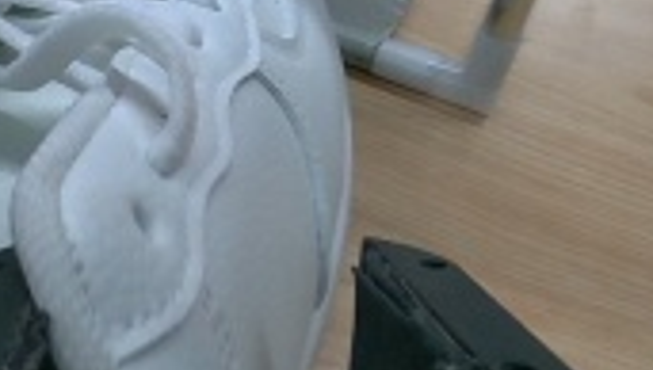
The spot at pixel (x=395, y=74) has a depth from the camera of 0.258 m.
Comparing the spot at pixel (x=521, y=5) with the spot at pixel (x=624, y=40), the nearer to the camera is the spot at pixel (x=521, y=5).
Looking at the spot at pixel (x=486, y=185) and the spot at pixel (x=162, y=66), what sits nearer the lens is the spot at pixel (x=162, y=66).
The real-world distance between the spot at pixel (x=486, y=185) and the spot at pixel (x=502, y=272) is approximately 0.028 m.
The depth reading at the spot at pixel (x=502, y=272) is 0.226 m.
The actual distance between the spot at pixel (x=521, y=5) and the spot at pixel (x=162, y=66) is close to 0.145 m.
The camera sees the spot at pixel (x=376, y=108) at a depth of 0.253 m.
